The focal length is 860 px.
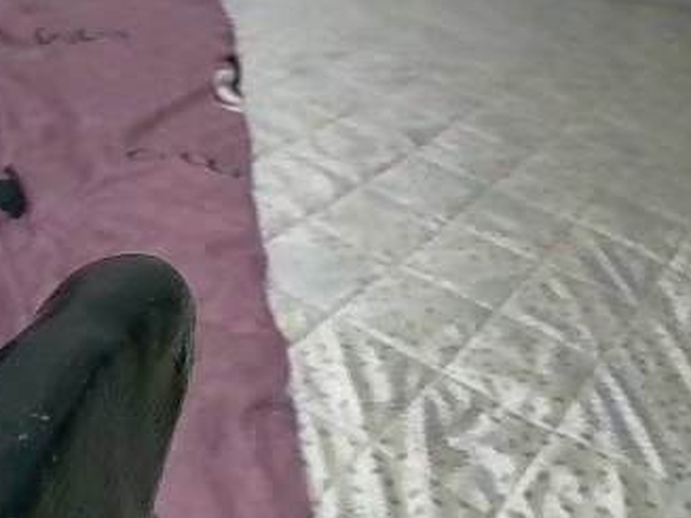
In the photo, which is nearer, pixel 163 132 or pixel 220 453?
pixel 220 453

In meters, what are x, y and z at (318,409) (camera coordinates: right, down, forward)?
(-0.017, 0.099, 0.572)

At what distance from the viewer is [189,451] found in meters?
0.487

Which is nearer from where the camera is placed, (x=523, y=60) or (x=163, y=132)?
(x=163, y=132)

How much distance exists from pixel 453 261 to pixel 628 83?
22.41 inches

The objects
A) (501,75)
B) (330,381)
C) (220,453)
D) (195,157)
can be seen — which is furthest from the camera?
(501,75)

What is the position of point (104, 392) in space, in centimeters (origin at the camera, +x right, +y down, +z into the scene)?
(-2.1, 1.2, 7.6)

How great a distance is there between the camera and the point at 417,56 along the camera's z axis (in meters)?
1.086

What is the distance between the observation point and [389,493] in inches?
20.63

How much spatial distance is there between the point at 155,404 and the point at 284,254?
0.614m

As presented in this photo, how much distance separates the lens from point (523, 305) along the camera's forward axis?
0.700 meters

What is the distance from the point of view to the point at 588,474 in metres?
0.561

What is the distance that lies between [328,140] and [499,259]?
0.226 metres

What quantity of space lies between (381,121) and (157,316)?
84.6 cm

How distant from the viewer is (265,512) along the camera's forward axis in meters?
0.455

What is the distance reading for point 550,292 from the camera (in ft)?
2.362

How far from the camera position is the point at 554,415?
1.972ft

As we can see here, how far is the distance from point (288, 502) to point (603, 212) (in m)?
0.507

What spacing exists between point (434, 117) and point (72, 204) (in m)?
0.435

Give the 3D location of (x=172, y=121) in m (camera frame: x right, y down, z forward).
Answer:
(-0.154, -0.123, 0.785)

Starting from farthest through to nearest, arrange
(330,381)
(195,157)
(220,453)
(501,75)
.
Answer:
(501,75)
(195,157)
(330,381)
(220,453)

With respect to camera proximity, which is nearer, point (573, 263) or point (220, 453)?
point (220, 453)

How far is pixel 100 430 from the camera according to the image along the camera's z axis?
0.247 ft
